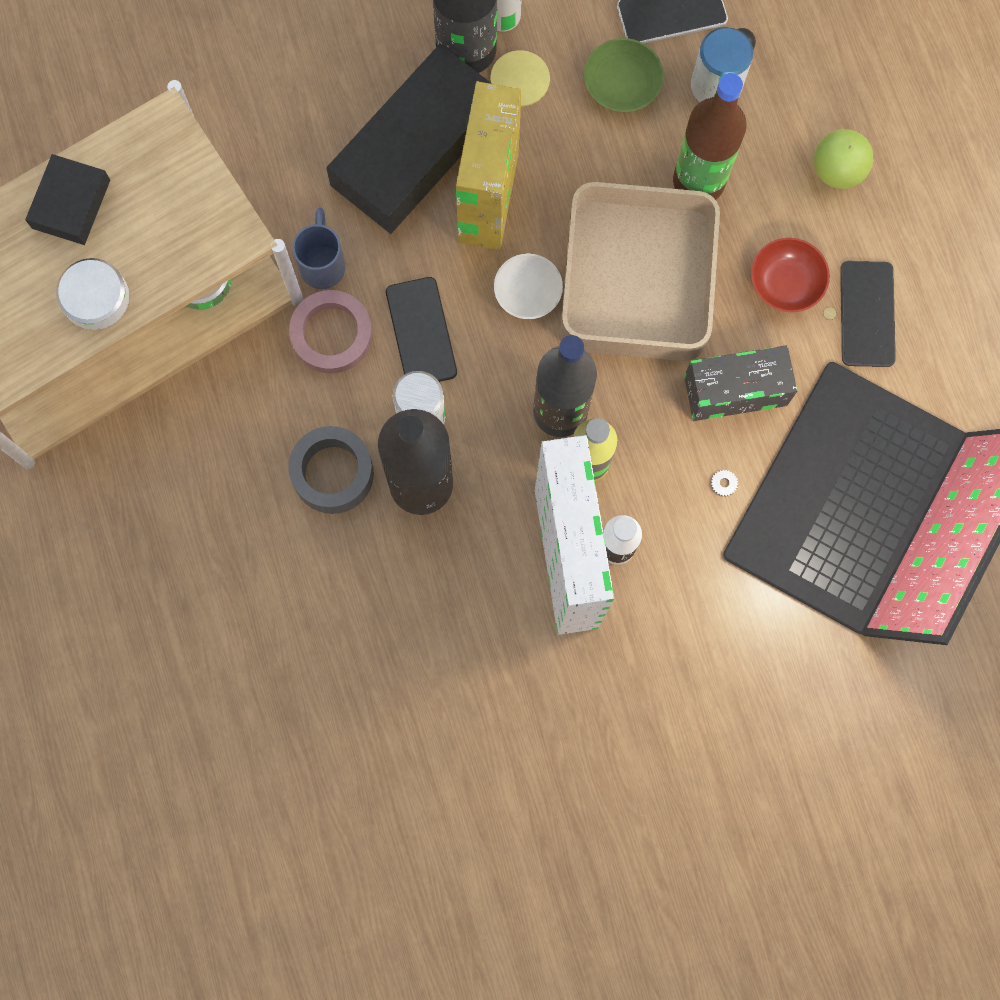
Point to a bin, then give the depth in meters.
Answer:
(641,270), 2.268 meters

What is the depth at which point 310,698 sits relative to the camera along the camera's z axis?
2.15 m

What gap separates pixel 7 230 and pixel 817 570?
1148 millimetres

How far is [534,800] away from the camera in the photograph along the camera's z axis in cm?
212.4

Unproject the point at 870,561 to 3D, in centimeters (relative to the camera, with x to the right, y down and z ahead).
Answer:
(50.1, 8.3, 217.8)

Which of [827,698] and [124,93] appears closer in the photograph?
[827,698]

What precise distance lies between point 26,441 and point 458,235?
657 millimetres

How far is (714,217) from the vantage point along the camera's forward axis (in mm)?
2233

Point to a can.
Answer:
(92,294)

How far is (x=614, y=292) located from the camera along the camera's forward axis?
7.420 ft

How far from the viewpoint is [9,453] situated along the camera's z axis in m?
2.12

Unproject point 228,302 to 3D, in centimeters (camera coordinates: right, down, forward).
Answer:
(-37.7, -27.5, 224.0)

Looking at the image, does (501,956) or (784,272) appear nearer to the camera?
(501,956)

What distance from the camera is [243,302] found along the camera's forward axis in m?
2.24

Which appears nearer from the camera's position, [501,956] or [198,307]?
[501,956]

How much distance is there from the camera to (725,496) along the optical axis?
86.76 inches

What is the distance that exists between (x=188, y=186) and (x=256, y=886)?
0.91 meters

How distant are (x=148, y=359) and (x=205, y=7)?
541mm

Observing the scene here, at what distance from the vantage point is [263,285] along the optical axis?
2245 millimetres
